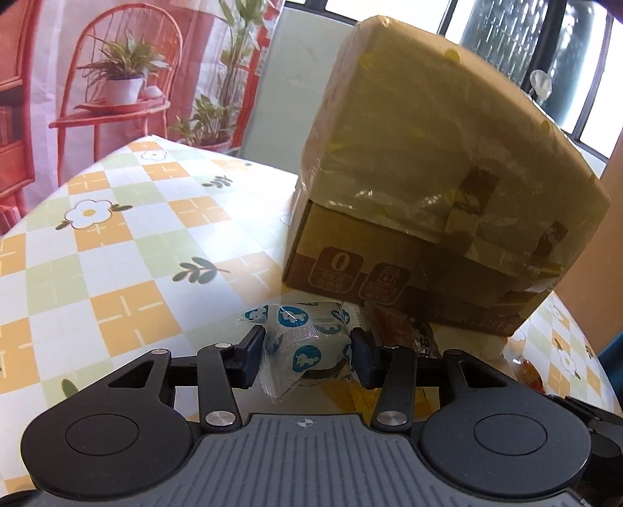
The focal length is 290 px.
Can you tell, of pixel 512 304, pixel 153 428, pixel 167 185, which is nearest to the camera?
pixel 153 428

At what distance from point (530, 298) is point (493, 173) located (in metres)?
0.167

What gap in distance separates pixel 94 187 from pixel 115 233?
0.340 ft

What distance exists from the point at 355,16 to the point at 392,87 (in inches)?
65.25

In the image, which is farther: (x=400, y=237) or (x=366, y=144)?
(x=400, y=237)

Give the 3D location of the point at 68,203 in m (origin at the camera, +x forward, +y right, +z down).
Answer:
(0.232, -0.255, -0.064)

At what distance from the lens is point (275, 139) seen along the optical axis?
150.3 centimetres

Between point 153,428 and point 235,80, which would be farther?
point 235,80

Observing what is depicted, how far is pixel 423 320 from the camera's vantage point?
0.264 m

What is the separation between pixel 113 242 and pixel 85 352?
0.111 meters

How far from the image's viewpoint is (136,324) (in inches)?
6.74

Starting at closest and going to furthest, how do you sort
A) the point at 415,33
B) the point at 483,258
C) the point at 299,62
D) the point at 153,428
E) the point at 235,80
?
1. the point at 153,428
2. the point at 415,33
3. the point at 483,258
4. the point at 235,80
5. the point at 299,62

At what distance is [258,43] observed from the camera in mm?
981

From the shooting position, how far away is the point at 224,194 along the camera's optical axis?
33.7 centimetres

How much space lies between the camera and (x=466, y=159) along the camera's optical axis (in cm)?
16.4

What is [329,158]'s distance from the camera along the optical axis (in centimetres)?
17.6

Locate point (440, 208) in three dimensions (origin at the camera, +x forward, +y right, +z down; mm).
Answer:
(187, 95, -39)

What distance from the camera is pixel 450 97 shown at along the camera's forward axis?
0.463 ft

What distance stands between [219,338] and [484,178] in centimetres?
21.5

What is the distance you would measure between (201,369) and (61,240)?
0.226 metres

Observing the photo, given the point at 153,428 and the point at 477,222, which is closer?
the point at 153,428

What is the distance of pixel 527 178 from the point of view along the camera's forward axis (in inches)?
6.50

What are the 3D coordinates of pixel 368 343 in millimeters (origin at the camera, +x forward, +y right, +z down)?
(116, 26, 33)
